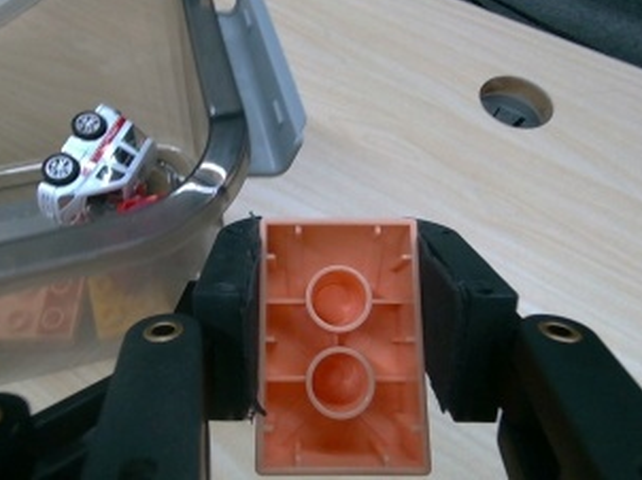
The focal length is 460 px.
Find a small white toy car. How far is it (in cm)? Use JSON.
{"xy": [103, 164], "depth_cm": 22.6}
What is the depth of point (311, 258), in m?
0.09
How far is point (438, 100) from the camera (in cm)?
31.2
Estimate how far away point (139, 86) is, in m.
0.31
